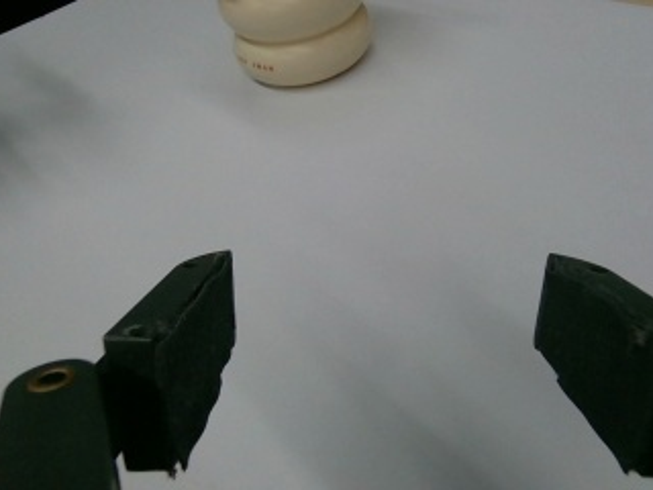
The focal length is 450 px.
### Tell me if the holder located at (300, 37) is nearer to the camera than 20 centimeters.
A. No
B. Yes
A. No

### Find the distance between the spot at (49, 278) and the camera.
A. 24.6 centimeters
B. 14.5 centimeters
A. 24.6 centimeters

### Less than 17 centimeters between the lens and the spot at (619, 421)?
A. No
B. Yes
B. Yes

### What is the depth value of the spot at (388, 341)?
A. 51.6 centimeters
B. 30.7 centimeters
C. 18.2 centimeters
C. 18.2 centimeters

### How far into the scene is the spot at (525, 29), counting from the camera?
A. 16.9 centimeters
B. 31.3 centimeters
B. 31.3 centimeters

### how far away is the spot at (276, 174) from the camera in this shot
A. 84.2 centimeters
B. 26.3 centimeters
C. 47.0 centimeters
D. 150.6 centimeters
B. 26.3 centimeters

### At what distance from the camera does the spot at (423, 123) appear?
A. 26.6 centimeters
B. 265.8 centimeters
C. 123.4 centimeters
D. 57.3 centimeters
A. 26.6 centimeters

